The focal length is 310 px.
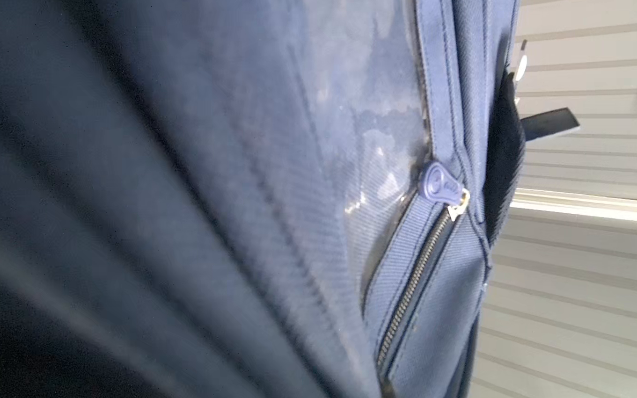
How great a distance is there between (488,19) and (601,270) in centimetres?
81.8

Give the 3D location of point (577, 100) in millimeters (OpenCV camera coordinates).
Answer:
(429, -152, 473)

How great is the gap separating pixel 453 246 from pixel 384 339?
48 mm

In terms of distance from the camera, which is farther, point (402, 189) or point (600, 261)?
point (600, 261)

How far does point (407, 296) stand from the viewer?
11.3 cm

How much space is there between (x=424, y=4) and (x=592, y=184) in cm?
80.8

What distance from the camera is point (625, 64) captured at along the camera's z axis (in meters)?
0.393

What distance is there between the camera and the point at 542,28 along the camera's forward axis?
40.5 centimetres

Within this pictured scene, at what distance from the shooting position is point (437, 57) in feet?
0.353

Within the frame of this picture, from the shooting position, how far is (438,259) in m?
0.121

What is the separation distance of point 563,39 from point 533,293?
0.548 metres

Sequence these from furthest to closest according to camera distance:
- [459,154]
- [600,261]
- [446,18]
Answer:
1. [600,261]
2. [459,154]
3. [446,18]

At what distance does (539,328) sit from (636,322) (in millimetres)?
187

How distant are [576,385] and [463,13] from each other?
82.6 cm

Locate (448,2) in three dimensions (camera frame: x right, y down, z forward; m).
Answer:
(0.044, -0.062, 0.104)

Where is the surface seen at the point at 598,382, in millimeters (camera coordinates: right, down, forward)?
(597, 365, 573)

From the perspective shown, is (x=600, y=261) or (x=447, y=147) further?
(x=600, y=261)

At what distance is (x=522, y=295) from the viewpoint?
70.8 cm

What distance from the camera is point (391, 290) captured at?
10.9 cm

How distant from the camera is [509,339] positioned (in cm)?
68.9

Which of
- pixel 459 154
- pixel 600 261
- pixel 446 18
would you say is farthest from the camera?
pixel 600 261

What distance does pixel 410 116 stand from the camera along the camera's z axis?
108 mm
